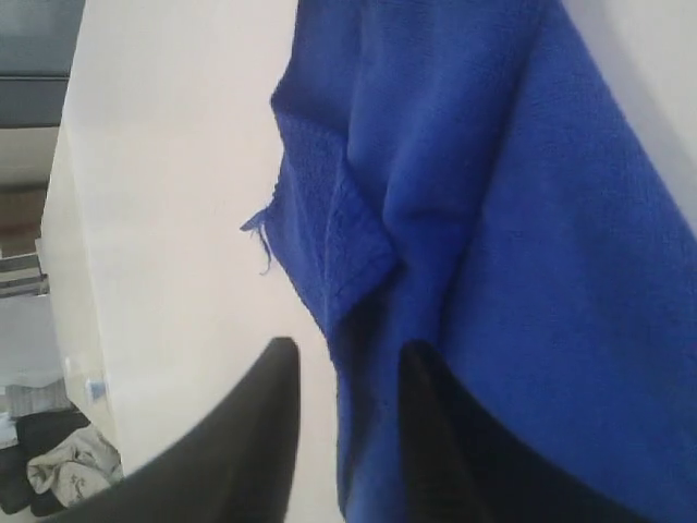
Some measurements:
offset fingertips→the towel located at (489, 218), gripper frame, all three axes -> right: 40 millimetres, up: 26 millimetres, forward: 39 millimetres
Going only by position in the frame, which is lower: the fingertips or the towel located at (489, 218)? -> the fingertips
